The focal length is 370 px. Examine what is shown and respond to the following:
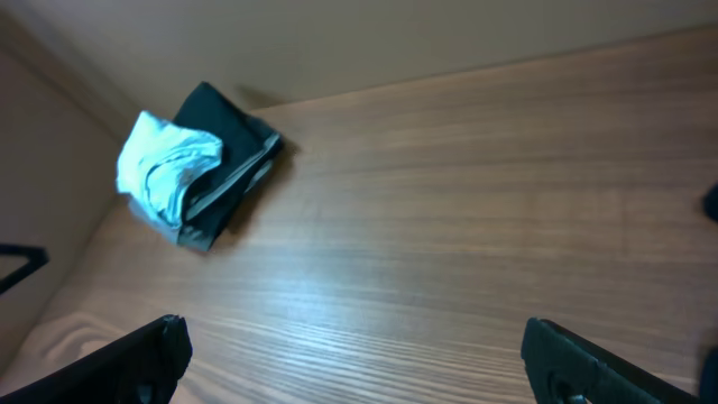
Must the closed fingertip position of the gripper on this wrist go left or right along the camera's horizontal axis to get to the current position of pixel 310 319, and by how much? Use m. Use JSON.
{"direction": "left", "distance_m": 0.067}

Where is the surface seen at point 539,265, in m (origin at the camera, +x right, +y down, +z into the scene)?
(0.229, 0.081, 0.453)

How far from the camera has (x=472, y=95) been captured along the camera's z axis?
0.654m

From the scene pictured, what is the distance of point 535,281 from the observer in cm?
44.4

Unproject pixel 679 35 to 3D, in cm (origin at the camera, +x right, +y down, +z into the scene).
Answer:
(49.6, -25.4, 55.4)

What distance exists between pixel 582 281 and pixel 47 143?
109.0cm

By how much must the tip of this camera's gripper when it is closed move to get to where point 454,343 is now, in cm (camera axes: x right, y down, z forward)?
(12.1, 13.9, 34.6)

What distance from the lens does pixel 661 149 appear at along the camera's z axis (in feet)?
1.544

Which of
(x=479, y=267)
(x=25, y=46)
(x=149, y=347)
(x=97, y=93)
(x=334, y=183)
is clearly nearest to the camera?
(x=149, y=347)

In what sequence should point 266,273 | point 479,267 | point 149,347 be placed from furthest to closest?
point 266,273 > point 479,267 > point 149,347

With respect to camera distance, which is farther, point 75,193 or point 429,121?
point 75,193

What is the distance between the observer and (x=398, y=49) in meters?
0.682

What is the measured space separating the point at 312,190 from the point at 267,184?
117 mm

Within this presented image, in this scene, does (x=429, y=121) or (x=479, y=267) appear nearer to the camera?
(x=479, y=267)

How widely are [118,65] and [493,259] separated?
95.4 centimetres

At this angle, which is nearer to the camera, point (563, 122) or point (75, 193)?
point (563, 122)

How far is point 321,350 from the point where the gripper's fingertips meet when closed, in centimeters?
44.6

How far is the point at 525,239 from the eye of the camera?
477 mm

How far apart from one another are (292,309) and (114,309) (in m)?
0.417

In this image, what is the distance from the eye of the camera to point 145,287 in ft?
2.356

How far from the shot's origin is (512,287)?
45.0cm

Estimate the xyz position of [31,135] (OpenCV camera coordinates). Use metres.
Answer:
(-0.729, -0.148, 0.812)

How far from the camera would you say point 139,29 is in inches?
30.29

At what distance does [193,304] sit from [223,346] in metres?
0.117

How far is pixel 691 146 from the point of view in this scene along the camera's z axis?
0.459 metres

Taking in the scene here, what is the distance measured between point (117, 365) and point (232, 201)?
2.136 ft

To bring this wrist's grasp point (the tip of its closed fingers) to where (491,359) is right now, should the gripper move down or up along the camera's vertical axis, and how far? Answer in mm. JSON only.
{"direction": "down", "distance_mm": 148}
